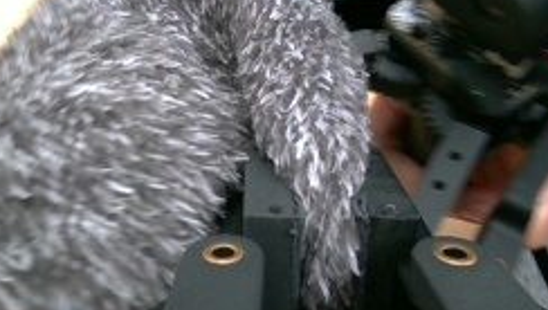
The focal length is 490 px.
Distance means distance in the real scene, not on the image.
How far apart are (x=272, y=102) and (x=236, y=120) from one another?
0.011 meters

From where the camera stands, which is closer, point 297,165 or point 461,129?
point 297,165

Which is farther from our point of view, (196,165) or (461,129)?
(461,129)

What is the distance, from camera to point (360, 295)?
0.274 feet

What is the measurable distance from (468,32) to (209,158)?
0.089 meters

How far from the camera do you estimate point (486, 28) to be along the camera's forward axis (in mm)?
132

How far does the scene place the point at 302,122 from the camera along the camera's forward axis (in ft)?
0.297

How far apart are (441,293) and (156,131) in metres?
0.062

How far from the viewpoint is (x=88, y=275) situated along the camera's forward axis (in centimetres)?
8.5

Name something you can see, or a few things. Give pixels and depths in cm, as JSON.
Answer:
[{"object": "cloth", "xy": [66, 171], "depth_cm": 9.6}]

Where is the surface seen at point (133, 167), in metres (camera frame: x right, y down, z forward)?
(-0.028, 0.002, 0.096)

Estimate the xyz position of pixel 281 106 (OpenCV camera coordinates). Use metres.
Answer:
(0.001, -0.009, 0.094)

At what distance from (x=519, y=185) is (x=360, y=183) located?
0.191 ft

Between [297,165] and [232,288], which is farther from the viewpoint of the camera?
[297,165]

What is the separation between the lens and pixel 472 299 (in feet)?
0.204

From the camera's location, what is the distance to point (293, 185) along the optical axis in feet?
0.282

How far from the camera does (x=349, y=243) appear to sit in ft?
0.270

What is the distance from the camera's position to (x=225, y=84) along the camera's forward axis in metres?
0.113
